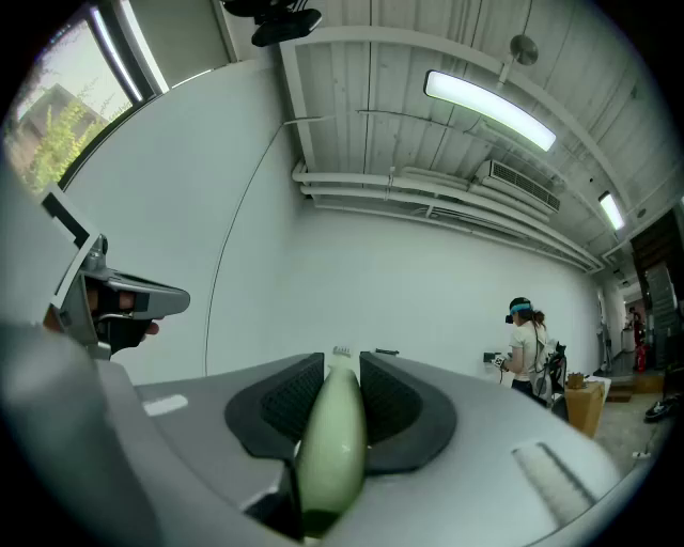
Q1. How much farther from the viewer is point x=336, y=199 than point x=451, y=295?
A1. 0.44 metres

Q2. Estimate how far point x=341, y=283 lies from point x=451, y=295 in the physical scene.
A2. 1.11 metres

Q3. distance from camera to point x=265, y=185?
A3. 1.06 metres

Q4. How far into the scene is point x=438, y=332, counting from the camera?
A4. 1.30 metres

